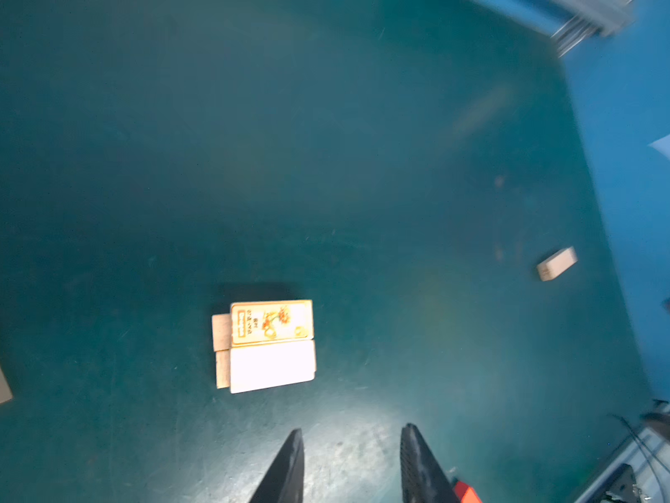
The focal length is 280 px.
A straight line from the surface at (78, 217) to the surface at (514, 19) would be 0.69 meters long.
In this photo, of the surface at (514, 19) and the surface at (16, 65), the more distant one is the surface at (514, 19).
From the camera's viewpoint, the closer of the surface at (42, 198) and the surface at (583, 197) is the surface at (42, 198).
